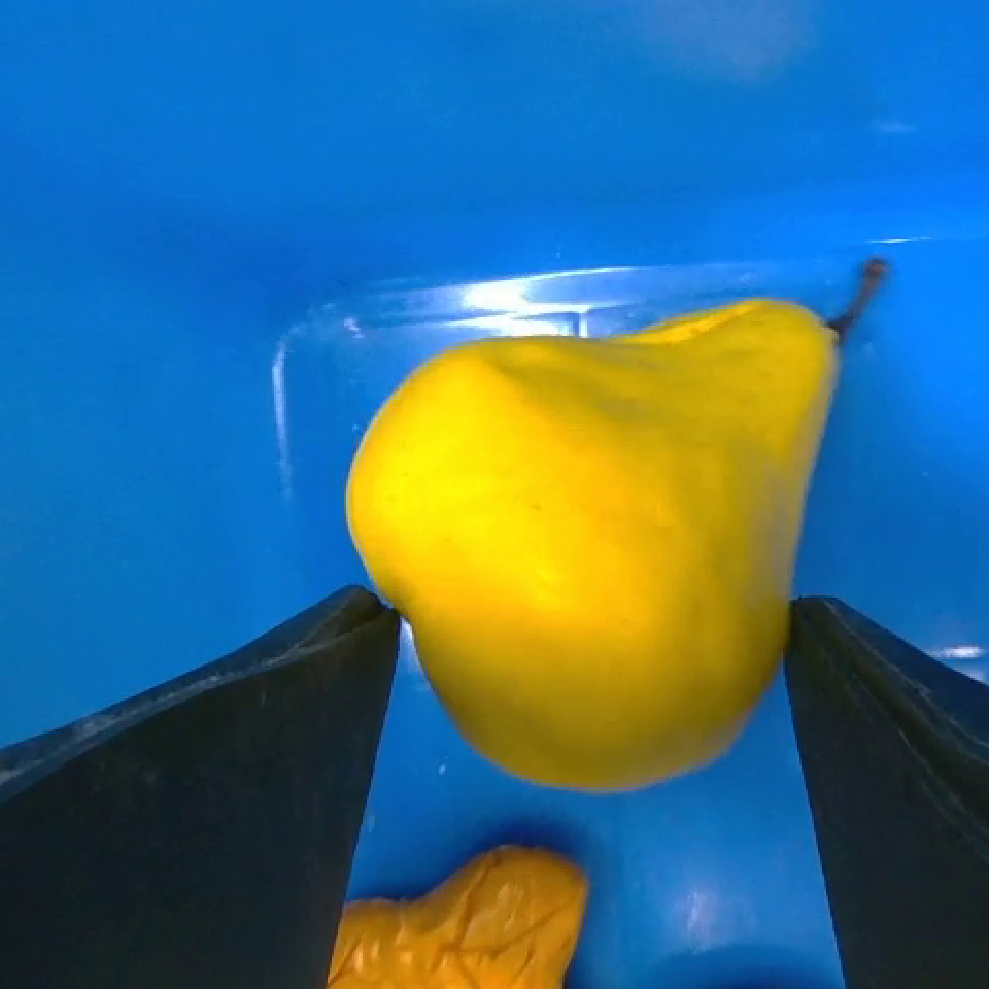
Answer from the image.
### Is the fingertip distance to the yellow pear near (600, 518) shorter than 0.06 m?
yes

